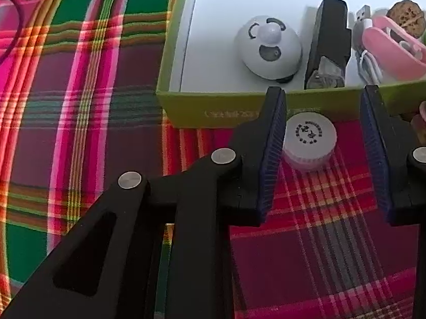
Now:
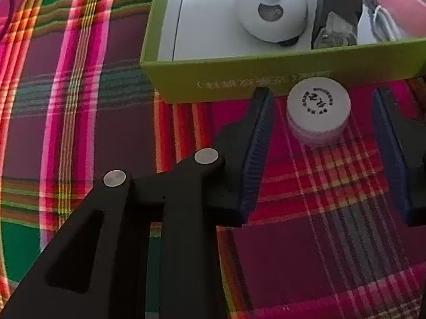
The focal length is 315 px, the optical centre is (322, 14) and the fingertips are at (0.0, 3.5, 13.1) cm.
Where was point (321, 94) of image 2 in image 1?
[312, 127]
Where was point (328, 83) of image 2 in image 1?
[318, 118]
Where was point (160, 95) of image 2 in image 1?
[168, 120]
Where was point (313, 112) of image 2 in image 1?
[304, 142]
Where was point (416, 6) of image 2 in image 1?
[398, 52]
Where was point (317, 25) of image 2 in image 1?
[311, 67]
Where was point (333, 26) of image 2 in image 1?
[325, 69]
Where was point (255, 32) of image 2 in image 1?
[255, 70]
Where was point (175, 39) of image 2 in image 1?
[182, 71]
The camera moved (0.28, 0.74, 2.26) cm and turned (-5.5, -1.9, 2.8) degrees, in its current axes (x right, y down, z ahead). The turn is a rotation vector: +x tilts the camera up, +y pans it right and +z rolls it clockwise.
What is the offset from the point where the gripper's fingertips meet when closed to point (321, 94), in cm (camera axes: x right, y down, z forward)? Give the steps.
Match in image 1: (312, 127)
Lens distortion: small
Without the rotation = (312, 127) rotated by (5.5, 1.9, -2.8) degrees = (327, 94)
Parallax in x = 327 - 321 = 6 px, too small to triangulate
Estimated depth: about 12.9 cm
Right of the camera = (x - centre x) * depth / focal length = (321 - 322) * 12.9 / 315 = 0.0 cm
Down from the camera = (y - centre y) * depth / focal length = (94 - 14) * 12.9 / 315 = 3.3 cm
From the fingertips = (right, down, depth) - fingertips = (0.0, 3.3, 12.9) - (0.0, 3.5, 13.1) = (0.0, -0.2, -0.2) cm
Would the fingertips close on that exact spot? yes
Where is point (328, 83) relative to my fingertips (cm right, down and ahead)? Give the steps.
Match in image 1: (318, 118)
Lens distortion: small
Without the rotation = (318, 118) rotated by (5.5, 1.9, -2.8) degrees = (333, 85)
Parallax in x = 333 - 328 = 5 px, too small to triangulate
Estimated depth: about 13.3 cm
Right of the camera = (x - centre x) * depth / focal length = (328 - 322) * 13.3 / 315 = 0.3 cm
Down from the camera = (y - centre y) * depth / focal length = (83 - 14) * 13.3 / 315 = 2.9 cm
From the fingertips = (right, down, depth) - fingertips = (0.3, 2.9, 13.3) - (0.0, 3.5, 13.1) = (0.3, -0.6, 0.2) cm
Would the fingertips close on that exact spot? yes
